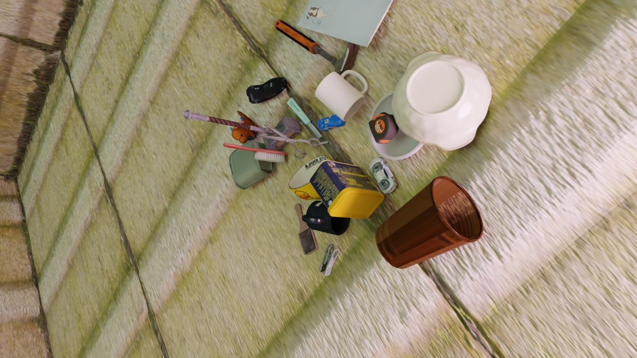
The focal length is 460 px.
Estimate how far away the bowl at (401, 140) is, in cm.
96.4
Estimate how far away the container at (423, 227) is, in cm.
87.1
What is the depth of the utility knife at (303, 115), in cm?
119.0
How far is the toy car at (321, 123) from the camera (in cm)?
111.0
